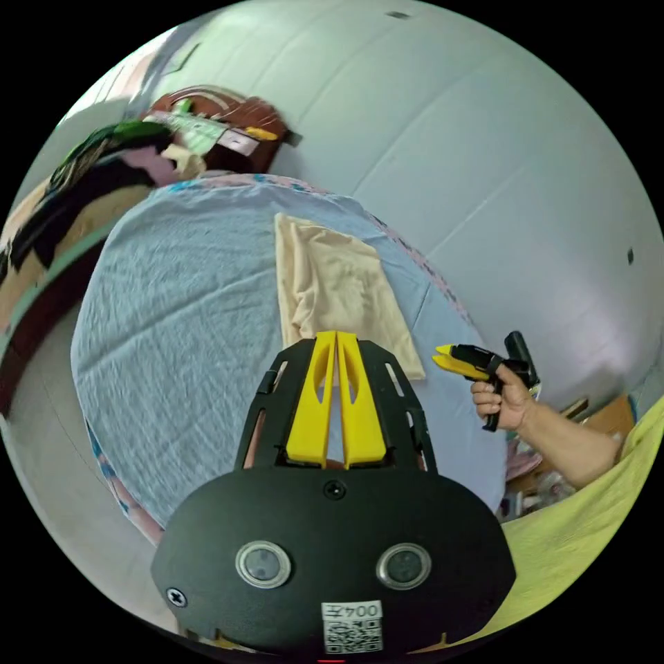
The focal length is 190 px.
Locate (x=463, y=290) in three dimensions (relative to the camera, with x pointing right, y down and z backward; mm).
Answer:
(809, -298, -1055)

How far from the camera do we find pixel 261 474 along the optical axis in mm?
48

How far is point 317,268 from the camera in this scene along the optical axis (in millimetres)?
363

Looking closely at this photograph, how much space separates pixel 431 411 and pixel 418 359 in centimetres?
11.4

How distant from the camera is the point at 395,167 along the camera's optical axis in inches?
30.61

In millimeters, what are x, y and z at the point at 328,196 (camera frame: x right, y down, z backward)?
(-23, -552, -653)

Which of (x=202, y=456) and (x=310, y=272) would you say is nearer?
(x=202, y=456)

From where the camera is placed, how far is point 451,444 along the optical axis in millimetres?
328

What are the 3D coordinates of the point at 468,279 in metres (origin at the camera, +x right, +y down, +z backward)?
(0.822, -0.353, -1.003)

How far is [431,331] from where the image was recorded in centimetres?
52.4

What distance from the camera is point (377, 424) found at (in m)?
0.07

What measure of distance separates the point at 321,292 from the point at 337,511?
0.32 meters

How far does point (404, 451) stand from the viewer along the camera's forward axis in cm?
6.0

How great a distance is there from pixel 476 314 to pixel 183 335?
1.47 meters

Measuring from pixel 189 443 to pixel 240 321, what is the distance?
15.8 centimetres

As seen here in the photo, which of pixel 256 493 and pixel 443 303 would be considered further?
pixel 443 303

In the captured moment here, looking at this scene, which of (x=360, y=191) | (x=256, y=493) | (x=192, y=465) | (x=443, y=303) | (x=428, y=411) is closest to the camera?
(x=256, y=493)

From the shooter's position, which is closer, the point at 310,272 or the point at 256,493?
the point at 256,493

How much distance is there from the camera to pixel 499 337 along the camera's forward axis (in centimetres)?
112.2

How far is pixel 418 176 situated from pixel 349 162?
38.8cm

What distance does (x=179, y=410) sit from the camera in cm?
15.0

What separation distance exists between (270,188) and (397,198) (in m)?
0.79

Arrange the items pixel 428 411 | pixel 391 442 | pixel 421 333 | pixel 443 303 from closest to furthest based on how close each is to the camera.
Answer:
pixel 391 442 → pixel 428 411 → pixel 421 333 → pixel 443 303
